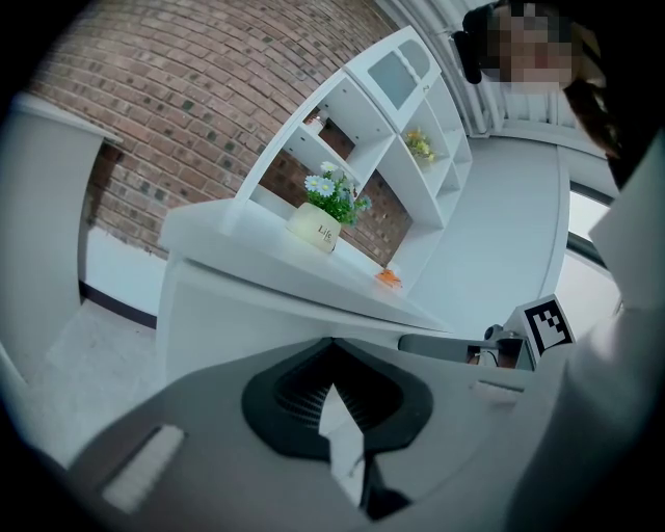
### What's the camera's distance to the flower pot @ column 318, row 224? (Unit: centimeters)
33.0 centimeters

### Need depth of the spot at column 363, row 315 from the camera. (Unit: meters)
0.126 meters

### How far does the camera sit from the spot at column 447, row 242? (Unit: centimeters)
109.5 centimeters

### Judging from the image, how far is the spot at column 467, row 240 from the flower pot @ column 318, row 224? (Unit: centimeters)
126.5 centimeters

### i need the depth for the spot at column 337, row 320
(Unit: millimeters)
106 millimeters

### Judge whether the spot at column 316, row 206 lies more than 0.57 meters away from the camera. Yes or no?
no

